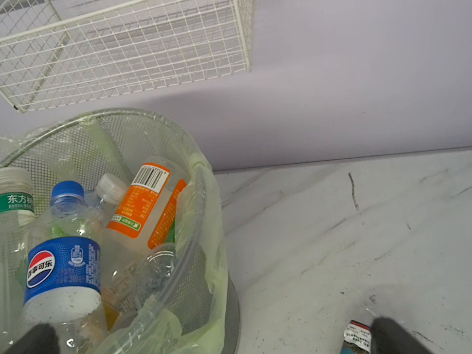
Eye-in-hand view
Q1. A bar sliding in from the left side of the image would reach which one last, the orange label at column 148, row 201 or the Pepsi bottle at column 60, row 267?
A1. the orange label

Q2. Between the claim that the orange label at column 148, row 201 is further left than the green label at column 9, row 201 and the claim that the green label at column 9, row 201 is further left than the orange label at column 148, row 201, which is correct, the first claim or the second claim?
A2. the second claim

Q3. Suppose the photo is turned upside down. Does the Pepsi bottle at column 60, row 267 end up nearer the top than the orange label at column 148, row 201?
A3. yes

